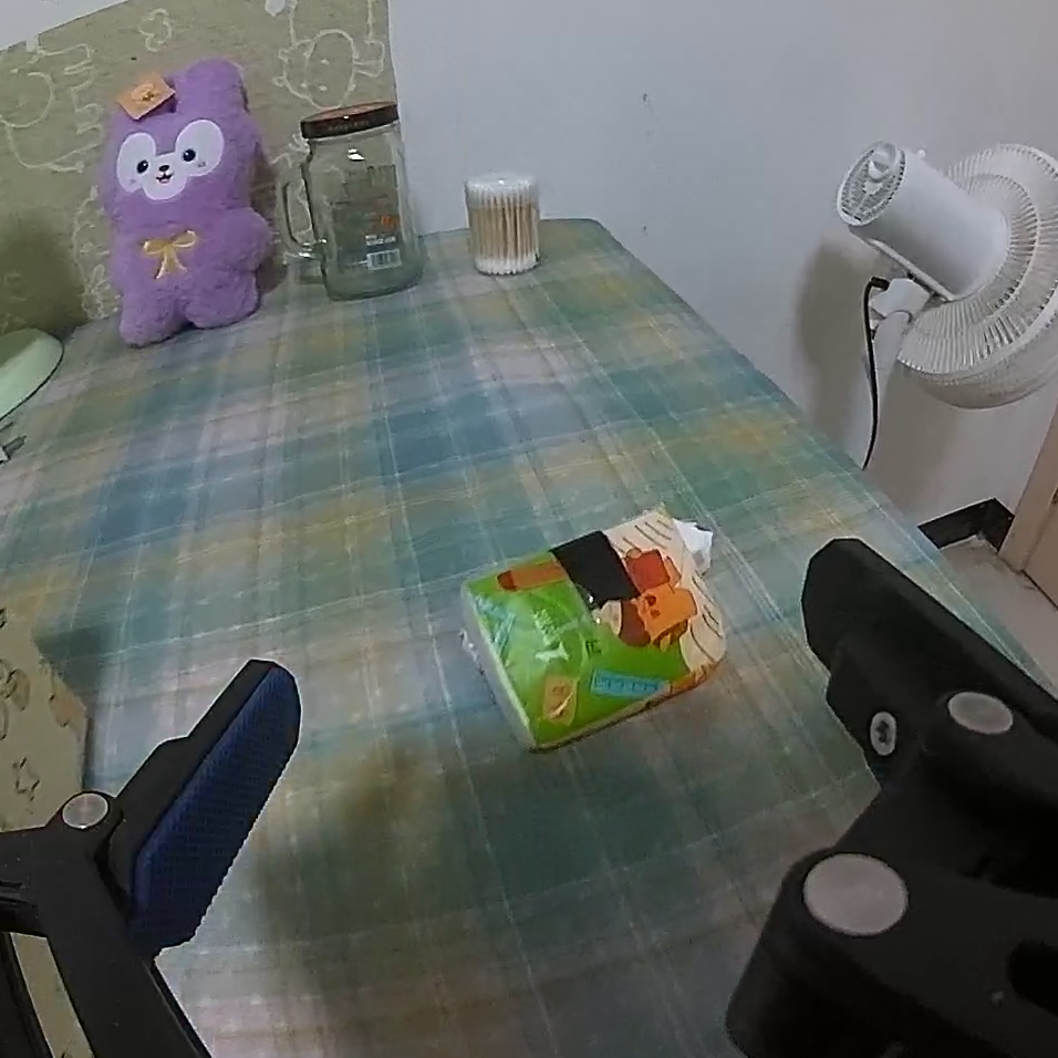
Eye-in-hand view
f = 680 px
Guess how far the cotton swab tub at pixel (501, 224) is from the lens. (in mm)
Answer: 484
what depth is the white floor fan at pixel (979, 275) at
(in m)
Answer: 0.55
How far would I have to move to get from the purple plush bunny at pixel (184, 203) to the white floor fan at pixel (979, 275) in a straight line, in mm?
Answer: 684
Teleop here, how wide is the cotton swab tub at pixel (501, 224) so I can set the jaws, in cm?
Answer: 5
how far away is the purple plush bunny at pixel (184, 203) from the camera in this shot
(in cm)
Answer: 41
